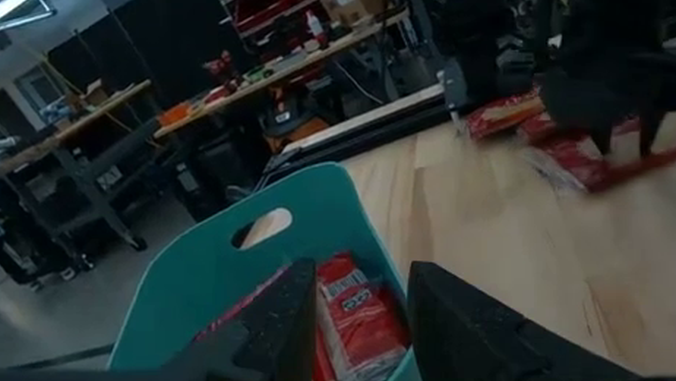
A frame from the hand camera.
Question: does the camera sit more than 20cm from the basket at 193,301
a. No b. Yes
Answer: b

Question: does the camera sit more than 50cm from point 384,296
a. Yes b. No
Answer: b

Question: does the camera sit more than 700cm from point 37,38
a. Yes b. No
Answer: b

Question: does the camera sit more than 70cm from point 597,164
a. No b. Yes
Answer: a

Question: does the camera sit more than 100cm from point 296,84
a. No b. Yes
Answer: b

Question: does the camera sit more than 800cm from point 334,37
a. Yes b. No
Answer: b

